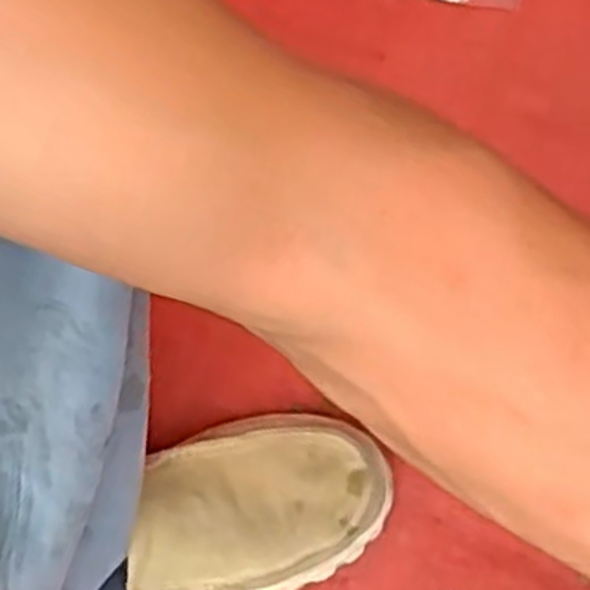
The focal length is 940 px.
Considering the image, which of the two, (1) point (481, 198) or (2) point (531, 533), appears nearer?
(1) point (481, 198)

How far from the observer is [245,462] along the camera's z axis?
0.579m

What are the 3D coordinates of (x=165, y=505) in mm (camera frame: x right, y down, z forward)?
(-71, 115, 543)

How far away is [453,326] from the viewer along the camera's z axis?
0.245 metres

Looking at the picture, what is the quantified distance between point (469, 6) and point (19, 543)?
0.525 meters

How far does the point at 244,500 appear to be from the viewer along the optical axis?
1.865 ft

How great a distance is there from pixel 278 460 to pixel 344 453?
40mm

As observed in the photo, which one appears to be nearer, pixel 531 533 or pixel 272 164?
pixel 272 164

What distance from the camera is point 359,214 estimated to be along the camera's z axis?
23.9 centimetres

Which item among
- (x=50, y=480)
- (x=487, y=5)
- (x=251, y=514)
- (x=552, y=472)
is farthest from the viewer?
(x=487, y=5)

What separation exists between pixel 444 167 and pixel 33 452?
266 mm

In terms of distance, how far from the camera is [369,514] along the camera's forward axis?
0.571 meters

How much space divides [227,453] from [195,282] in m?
0.355

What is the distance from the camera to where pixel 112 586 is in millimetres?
531

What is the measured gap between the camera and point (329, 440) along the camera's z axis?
0.583m

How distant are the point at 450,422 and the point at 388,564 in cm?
36.4

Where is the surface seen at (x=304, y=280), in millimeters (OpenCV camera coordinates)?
(3, -4, 245)

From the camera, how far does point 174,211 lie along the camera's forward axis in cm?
21.4

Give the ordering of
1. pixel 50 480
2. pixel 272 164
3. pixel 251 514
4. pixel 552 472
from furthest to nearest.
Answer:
pixel 251 514 → pixel 50 480 → pixel 552 472 → pixel 272 164

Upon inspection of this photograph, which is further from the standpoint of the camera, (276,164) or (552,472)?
(552,472)

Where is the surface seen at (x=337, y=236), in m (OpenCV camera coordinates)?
(0.011, -0.015, 0.240)

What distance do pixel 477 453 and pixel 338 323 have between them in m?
0.054

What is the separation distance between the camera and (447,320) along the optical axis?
9.65 inches
